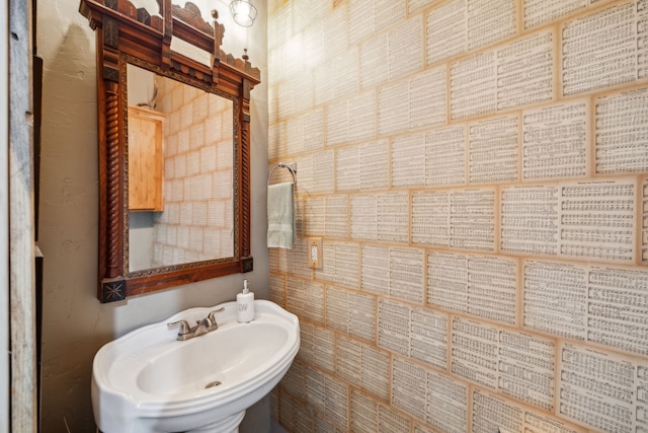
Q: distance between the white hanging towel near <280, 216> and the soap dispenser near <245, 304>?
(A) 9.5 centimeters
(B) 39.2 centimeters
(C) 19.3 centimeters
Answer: (B) 39.2 centimeters
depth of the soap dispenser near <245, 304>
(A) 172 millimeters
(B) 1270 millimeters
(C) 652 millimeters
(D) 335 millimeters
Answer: (B) 1270 millimeters
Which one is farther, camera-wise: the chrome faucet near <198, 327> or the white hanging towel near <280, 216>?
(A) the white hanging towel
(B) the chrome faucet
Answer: (A) the white hanging towel
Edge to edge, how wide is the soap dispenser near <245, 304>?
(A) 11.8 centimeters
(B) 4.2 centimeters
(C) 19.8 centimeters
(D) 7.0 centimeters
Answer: (D) 7.0 centimeters
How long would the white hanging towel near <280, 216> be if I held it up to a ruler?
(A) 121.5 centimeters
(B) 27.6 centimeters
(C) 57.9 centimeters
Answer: (B) 27.6 centimeters
